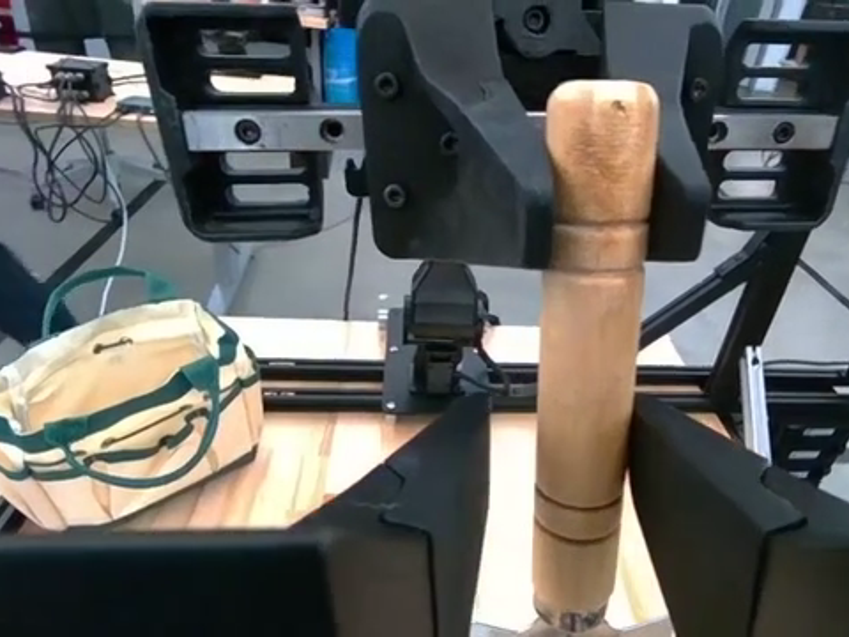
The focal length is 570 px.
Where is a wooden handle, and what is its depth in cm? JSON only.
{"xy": [584, 319], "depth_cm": 8.7}
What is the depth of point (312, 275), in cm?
253.0
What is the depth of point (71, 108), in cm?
160.0
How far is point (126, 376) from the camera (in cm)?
51.9
